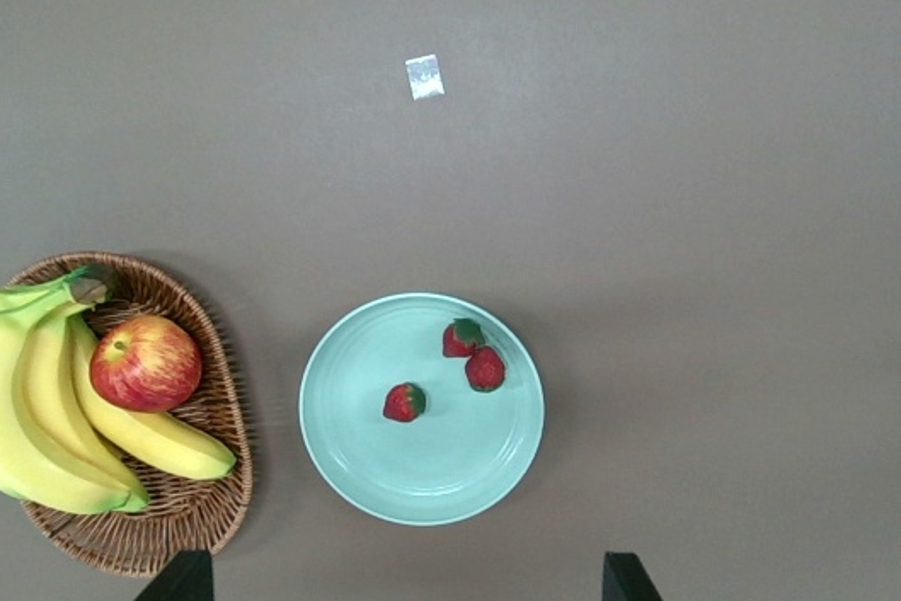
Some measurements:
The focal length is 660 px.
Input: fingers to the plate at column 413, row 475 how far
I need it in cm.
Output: 40.9 cm
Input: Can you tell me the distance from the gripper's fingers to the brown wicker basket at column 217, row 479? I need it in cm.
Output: 44.8 cm
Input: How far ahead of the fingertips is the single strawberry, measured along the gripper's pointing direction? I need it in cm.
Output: 36.3 cm
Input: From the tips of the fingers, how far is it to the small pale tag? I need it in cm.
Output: 42.1 cm
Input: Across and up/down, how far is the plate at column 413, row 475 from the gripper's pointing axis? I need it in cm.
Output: 2.3 cm left and 10.8 cm down
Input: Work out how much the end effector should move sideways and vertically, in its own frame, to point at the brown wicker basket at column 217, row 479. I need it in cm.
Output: 19.1 cm left and 11.1 cm down
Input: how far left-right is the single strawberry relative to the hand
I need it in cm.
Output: 2.7 cm left
